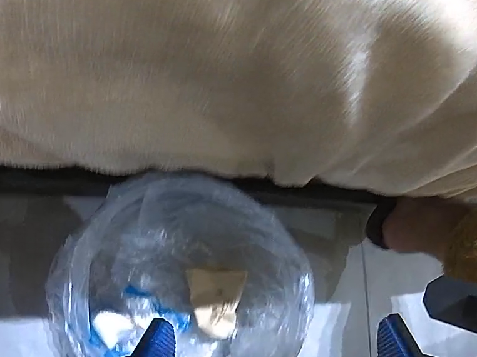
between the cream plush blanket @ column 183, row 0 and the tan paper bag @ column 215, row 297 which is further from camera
The tan paper bag.
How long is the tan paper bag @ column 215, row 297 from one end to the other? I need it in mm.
87 mm.
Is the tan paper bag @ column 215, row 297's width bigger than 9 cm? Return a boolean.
False
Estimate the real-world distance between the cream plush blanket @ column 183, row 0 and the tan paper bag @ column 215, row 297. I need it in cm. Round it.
42 cm.
